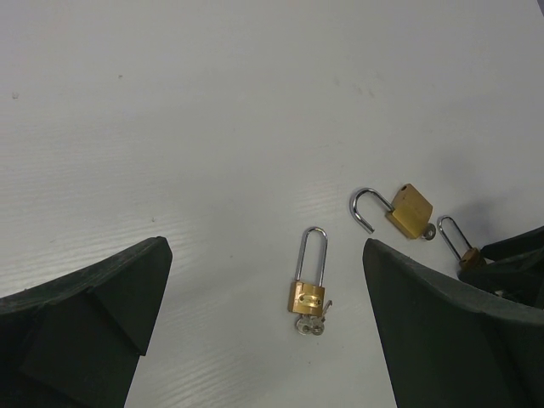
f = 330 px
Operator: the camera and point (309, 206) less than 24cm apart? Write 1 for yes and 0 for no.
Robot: 0
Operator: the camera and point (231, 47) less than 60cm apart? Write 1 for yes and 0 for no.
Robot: 1
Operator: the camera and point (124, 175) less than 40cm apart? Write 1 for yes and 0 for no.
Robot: 1
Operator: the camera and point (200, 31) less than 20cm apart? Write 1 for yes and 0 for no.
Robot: 0
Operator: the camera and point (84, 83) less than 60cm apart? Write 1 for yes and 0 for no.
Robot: 1
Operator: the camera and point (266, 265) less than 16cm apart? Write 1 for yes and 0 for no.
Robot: 0
